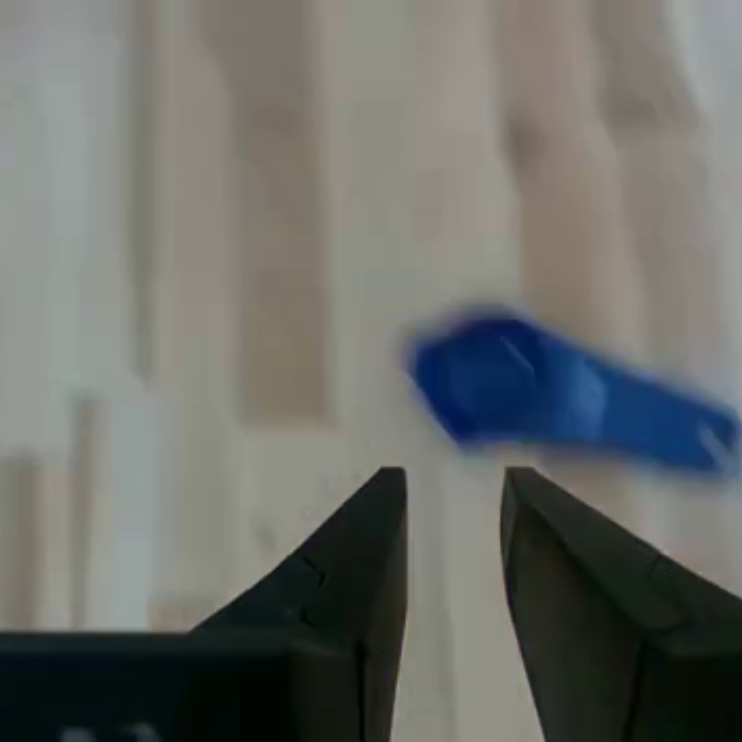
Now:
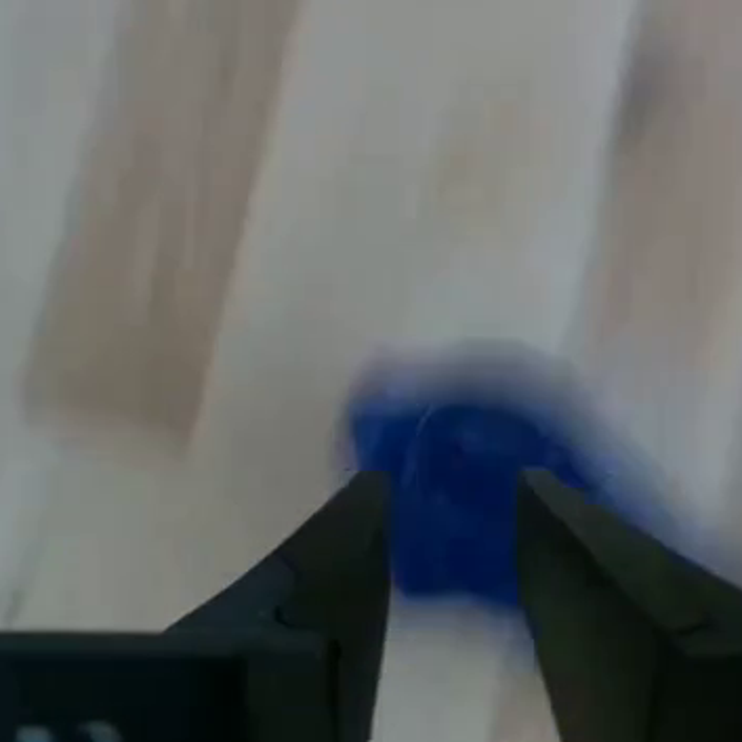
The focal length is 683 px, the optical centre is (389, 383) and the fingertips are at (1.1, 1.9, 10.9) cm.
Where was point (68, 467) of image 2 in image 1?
[269, 452]
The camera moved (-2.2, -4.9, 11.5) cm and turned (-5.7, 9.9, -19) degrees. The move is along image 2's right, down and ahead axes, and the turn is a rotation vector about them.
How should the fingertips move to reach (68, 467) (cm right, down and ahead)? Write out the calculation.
In image 1: (269, 452)
Lens distortion: small
With the camera's turn undone = (269, 452) rotated by (5.7, -9.9, 19) degrees = (139, 322)
Disparity in y = 322 - 467 = -145 px
Pixels from centre = 322 - 383 = -61 px
Depth = (focal length * move down - pixels from centre * move ahead) / disparity = (683 * (-4.9) - (-61) * 11.5) / (-145) = (-3346.7 - (-701.5)) / (-145) = -2645.2 / (-145) = 18.2 cm
Right of the camera = (x - centre x) * depth / focal length = (68 - 389) * 18.2 / 683 = -8.6 cm
Down from the camera = (y - centre y) * depth / focal length = (467 - 383) * 18.2 / 683 = 2.2 cm
Offset = (right, down, depth) - fingertips = (-8.6, 2.2, 18.2) - (1.1, 1.9, 10.9) = (-9.7, 0.3, 7.3) cm
If I closed now, would that point be between the fingertips? no
